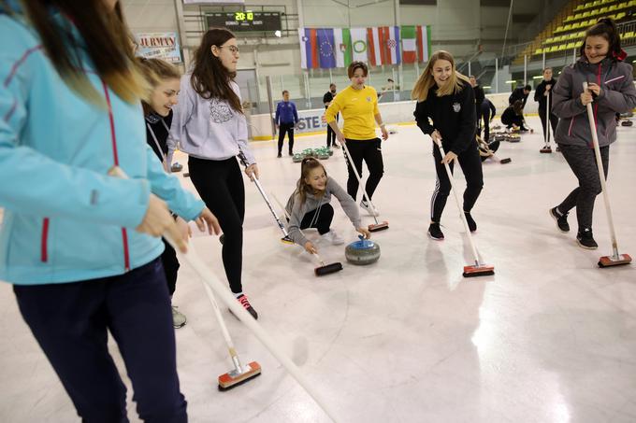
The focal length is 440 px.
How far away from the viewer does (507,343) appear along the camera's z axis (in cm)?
202

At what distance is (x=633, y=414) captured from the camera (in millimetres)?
1528

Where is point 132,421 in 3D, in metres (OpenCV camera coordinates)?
(-0.72, 0.81, 1.70)

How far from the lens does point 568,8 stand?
62.8 feet

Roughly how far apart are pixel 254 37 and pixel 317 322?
15.8 m

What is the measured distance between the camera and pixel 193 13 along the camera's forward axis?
15531 millimetres

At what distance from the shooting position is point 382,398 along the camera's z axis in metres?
1.71

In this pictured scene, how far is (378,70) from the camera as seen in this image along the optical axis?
17125 millimetres

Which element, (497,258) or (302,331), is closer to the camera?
(302,331)

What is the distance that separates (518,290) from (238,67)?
610 inches

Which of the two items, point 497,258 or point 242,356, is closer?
point 242,356

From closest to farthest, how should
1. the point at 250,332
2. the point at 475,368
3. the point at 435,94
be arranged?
the point at 475,368 → the point at 250,332 → the point at 435,94

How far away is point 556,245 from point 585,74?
45.9 inches

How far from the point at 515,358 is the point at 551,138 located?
7.85m

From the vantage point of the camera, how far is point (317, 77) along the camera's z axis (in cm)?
1661

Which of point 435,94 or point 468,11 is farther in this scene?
point 468,11

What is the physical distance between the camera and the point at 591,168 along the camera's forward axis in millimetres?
2920

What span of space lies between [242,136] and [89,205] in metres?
1.81

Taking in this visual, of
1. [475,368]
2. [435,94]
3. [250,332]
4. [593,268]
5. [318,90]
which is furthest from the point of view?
[318,90]

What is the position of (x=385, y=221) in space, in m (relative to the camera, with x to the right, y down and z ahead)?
(0.61, 0.09, 4.00)

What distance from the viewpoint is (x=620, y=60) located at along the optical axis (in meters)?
2.73

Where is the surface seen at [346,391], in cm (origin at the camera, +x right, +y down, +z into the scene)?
(11, 72, 177)

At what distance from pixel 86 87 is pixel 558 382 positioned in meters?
1.87
